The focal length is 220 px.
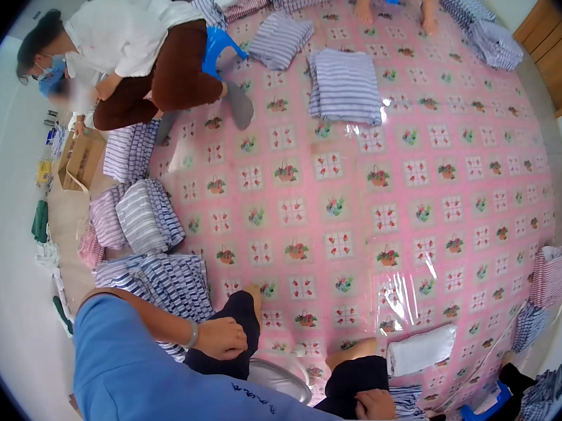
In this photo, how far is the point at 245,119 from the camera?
0.821 m

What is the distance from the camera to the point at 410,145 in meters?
0.688

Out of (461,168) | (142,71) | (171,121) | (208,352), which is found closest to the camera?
(208,352)

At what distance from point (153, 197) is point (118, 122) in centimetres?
37.3

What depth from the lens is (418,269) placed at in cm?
67.3

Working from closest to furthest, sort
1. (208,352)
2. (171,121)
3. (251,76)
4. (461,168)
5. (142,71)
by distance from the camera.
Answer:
(208,352) → (142,71) → (461,168) → (251,76) → (171,121)

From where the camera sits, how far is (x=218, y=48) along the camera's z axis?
0.687 metres

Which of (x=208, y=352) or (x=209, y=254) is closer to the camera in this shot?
(x=208, y=352)

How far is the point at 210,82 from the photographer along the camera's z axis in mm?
581

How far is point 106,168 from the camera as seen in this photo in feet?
2.835

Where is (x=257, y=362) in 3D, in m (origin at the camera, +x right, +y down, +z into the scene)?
(-0.092, 0.550, 0.650)

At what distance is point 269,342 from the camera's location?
0.825 metres

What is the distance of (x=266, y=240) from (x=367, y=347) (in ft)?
1.984

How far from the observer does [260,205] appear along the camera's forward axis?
2.706 feet

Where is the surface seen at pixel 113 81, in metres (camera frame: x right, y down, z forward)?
(-0.589, -0.443, 0.484)

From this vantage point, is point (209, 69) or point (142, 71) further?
point (209, 69)

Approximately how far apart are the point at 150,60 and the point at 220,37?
14.56 inches

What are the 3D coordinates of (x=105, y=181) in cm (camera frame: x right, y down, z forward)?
(-124.3, -19.8, 116.2)

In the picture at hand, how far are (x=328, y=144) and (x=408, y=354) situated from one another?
91.0cm

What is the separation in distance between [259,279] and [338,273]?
307 mm

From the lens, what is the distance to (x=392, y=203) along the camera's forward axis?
704 mm

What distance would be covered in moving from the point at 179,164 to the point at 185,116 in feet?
0.790

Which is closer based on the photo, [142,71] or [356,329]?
[142,71]
